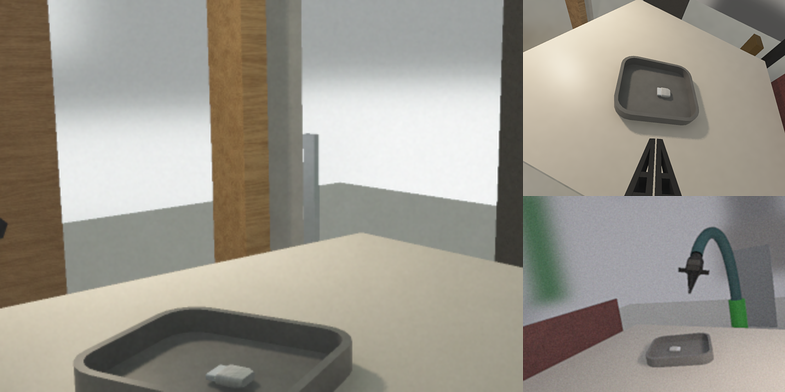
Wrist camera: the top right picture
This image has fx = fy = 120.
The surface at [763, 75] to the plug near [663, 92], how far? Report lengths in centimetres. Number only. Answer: 48.9
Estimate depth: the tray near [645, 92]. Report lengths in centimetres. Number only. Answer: 30.7
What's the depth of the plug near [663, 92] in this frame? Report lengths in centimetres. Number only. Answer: 31.0
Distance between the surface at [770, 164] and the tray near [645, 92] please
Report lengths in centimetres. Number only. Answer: 34.0
